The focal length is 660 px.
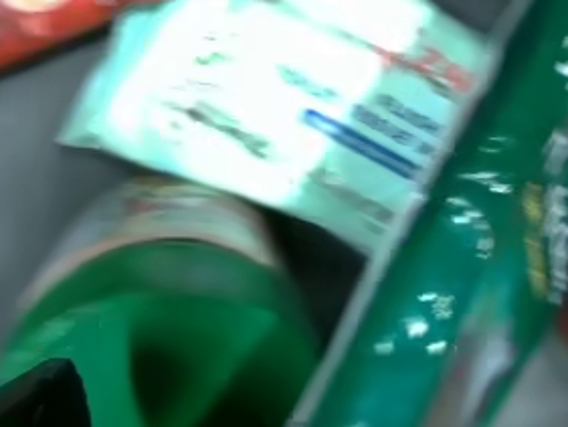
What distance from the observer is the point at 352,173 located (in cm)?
17.1

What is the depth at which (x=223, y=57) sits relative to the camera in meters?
0.160

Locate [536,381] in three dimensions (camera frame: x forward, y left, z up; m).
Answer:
(0.232, -0.091, -0.060)

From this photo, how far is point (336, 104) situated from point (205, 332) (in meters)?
0.072

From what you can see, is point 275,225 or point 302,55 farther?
point 275,225

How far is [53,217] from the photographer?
0.195 metres

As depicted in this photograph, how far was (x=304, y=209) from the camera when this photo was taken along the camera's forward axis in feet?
0.566

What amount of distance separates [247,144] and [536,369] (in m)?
0.139

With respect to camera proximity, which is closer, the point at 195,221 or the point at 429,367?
the point at 429,367

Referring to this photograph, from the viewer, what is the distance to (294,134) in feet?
0.547

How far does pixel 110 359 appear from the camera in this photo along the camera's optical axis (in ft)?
0.383

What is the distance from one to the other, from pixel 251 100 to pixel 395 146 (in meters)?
0.039

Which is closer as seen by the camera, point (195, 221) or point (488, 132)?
point (488, 132)

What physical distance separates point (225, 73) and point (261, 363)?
0.073 metres

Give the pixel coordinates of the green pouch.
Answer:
(522, 241)

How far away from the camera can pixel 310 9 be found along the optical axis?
0.157 meters

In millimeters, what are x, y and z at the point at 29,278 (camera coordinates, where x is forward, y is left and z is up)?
(199, 72, -18)

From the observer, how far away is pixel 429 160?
171 mm
